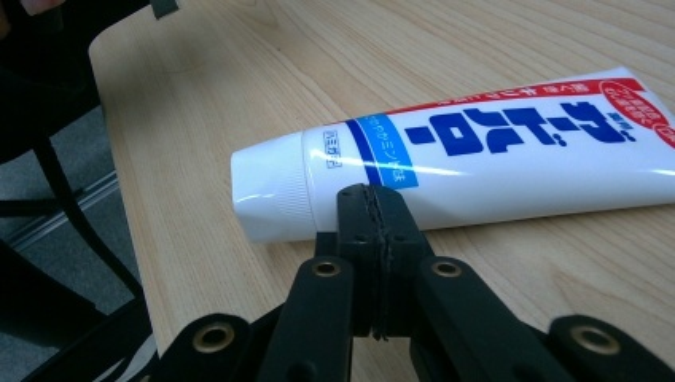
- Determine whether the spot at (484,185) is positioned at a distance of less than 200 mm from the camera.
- Yes.
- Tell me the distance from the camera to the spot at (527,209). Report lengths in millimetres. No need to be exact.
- Roughly 109 mm.
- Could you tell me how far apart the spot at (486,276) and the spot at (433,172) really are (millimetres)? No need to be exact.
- Looks like 40 mm.
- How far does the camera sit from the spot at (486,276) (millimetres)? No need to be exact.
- The camera is 113 mm from the spot at (486,276).
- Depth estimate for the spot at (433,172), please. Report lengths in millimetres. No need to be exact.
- Close to 105 mm.
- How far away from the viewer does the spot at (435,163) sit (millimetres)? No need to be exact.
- Somewhere near 105 mm.
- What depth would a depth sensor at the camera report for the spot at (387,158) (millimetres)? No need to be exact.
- I'd say 108 mm.
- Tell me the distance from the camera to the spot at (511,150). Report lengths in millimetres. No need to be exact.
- It's 106 mm away.
